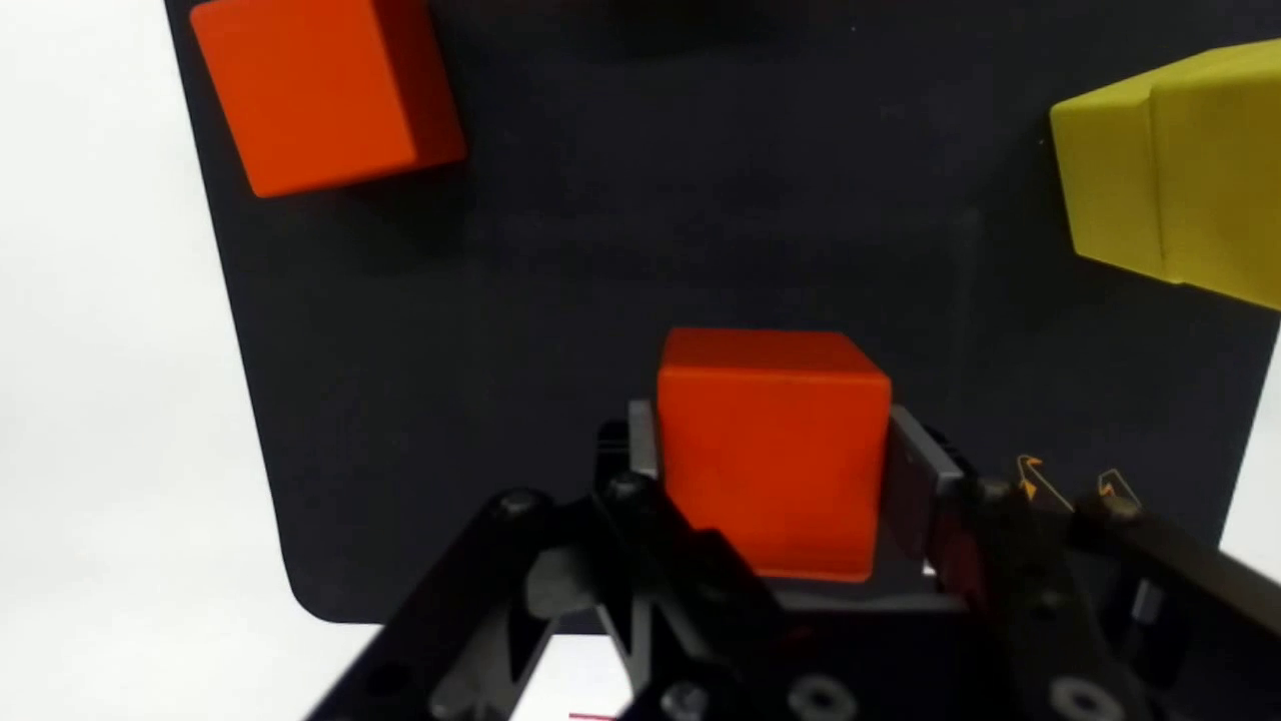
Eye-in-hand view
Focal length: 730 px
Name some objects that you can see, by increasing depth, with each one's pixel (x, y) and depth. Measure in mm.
- yellow block: [1172, 172], 175 mm
- black mat: [417, 348], 280 mm

